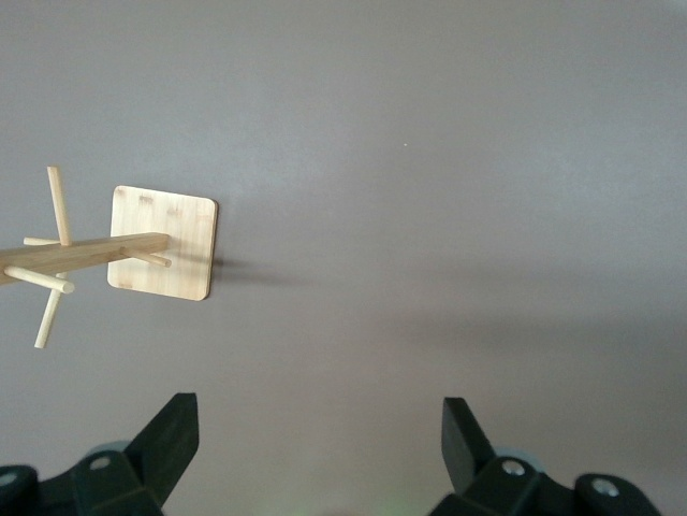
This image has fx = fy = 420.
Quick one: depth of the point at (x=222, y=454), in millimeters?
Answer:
around 686 mm
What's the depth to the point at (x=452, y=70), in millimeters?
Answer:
around 601 mm
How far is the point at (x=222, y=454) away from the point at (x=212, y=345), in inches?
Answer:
around 7.3 in
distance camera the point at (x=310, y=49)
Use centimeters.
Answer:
around 60.6 cm
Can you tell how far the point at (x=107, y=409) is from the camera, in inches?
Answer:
around 27.0 in
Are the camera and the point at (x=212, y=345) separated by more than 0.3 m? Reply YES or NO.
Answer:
YES
